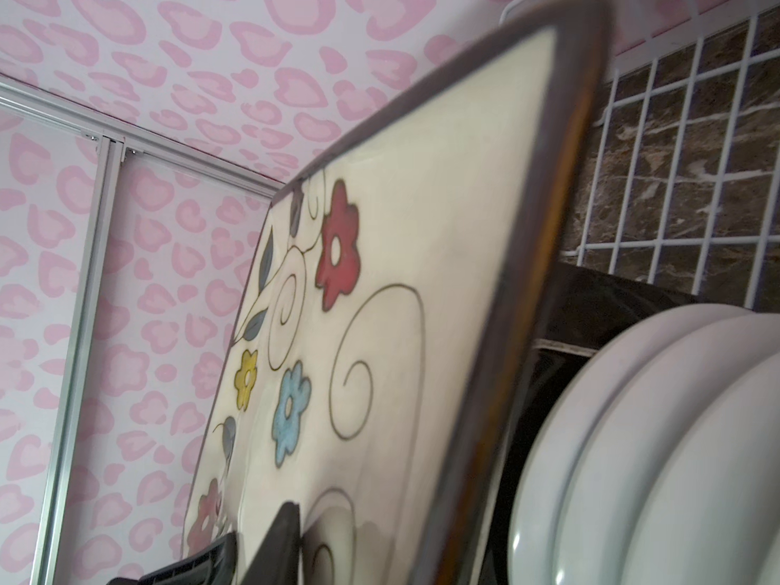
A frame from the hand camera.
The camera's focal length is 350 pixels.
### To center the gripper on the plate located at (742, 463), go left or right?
right

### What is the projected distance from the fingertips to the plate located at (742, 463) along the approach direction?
22 millimetres

